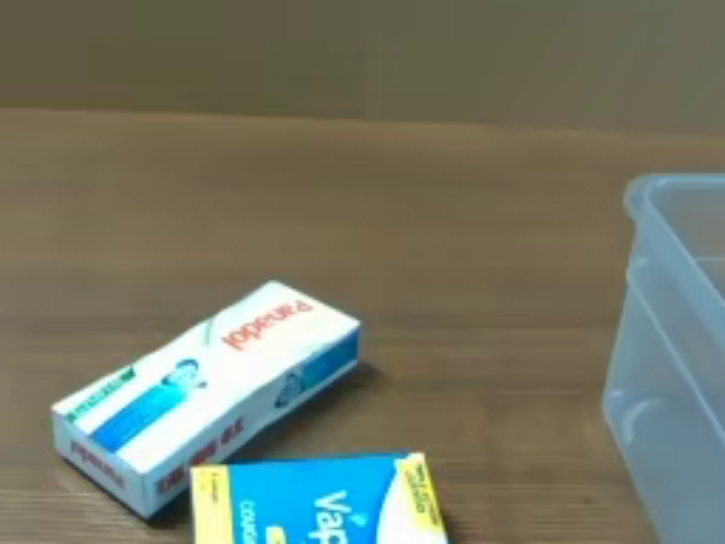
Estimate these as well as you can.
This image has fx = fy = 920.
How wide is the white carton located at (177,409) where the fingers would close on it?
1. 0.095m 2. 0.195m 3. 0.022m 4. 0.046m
4
